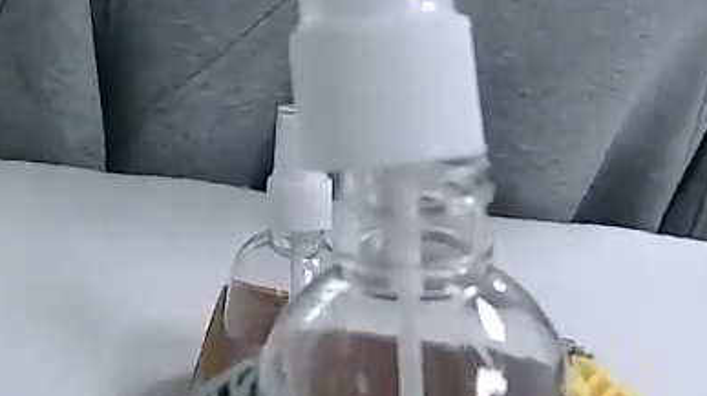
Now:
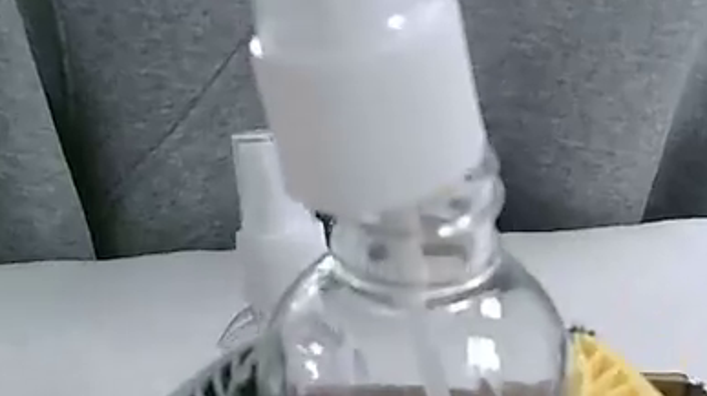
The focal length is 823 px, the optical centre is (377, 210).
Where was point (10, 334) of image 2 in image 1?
[37, 225]
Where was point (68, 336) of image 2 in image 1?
[86, 235]
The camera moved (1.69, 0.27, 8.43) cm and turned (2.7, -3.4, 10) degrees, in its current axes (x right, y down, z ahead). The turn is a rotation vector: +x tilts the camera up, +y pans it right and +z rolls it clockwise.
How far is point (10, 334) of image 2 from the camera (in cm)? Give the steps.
Match in image 1: (37, 225)
Lens distortion: small
Corrected for the turn = (37, 225) rotated by (-2.7, 3.4, -10) degrees = (102, 317)
Parallax in x = 102 − 10 = 92 px
Pixels from centre = 102 − 377 = -275 px
Depth = (focal length × move right − pixels from centre × move ahead) / parallax = (823 × 1.69 − (-275) × 8.43) / 92 = (1390.87 − (-2318.25)) / 92 = 3709.12 / 92 = 40.3 cm
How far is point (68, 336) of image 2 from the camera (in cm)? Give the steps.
Match in image 1: (86, 235)
Lens distortion: small
Corrected for the turn = (86, 235) rotated by (-2.7, 3.4, -10) degrees = (151, 318)
Parallax in x = 151 − 68 = 83 px
Pixels from centre = 151 − 377 = -226 px
Depth = (focal length × move right − pixels from centre × move ahead) / parallax = (823 × 1.69 − (-226) × 8.43) / 83 = (1390.87 − (-1905.18)) / 83 = 3296.05 / 83 = 39.7 cm
